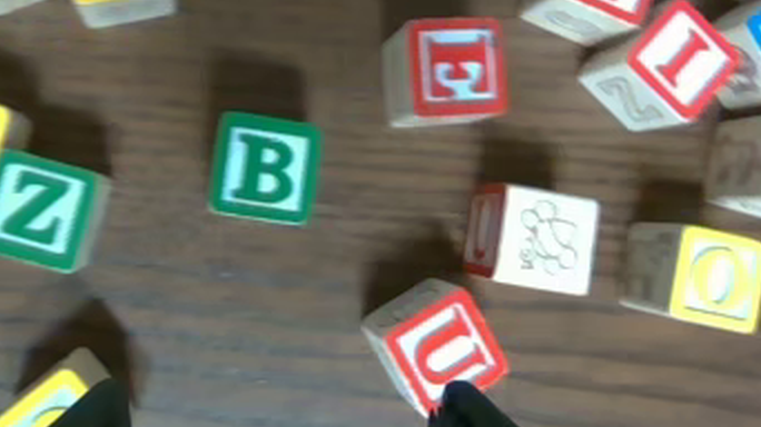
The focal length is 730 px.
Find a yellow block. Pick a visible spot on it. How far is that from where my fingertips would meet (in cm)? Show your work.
Where the fingertips would meet: at (270, 423), depth ≈ 9.5 cm
Yellow block: at (724, 259), depth ≈ 22.8 cm
Ahead = object depth − fingertip depth = 22.8 − 9.5 = 13.3 cm
Right of the fingertips ≈ 14.3 cm
Down from the fingertips ≈ -0.5 cm
Total distance = √(ahead² + right² + down²) = √(13.3² + 14.3² + (-0.5)²) = 19.5 cm
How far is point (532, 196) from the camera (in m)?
0.222
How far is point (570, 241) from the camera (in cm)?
22.2
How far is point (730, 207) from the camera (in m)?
0.254
